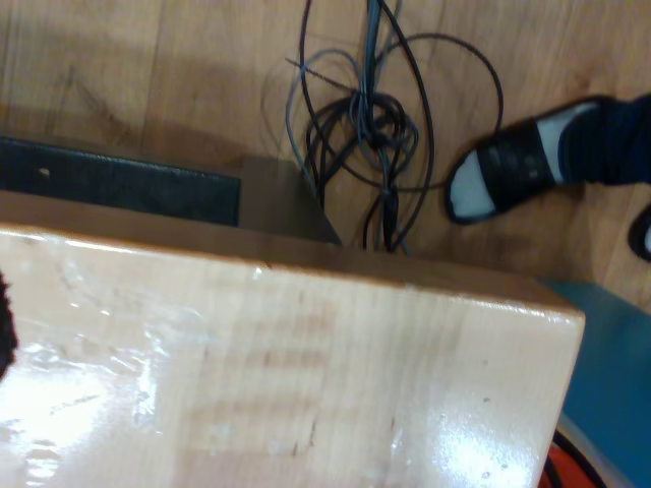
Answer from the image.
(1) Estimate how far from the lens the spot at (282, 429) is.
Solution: Around 8.7 inches
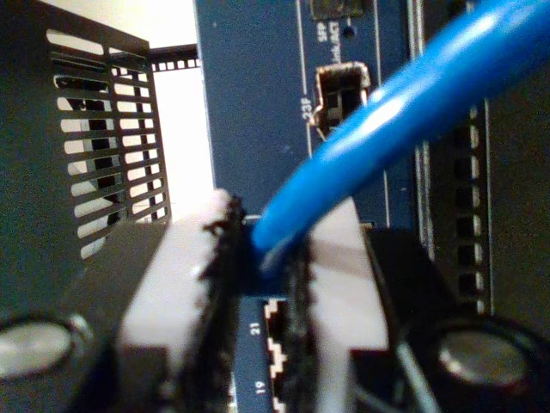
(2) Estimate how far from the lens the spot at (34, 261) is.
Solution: Around 12.5 inches
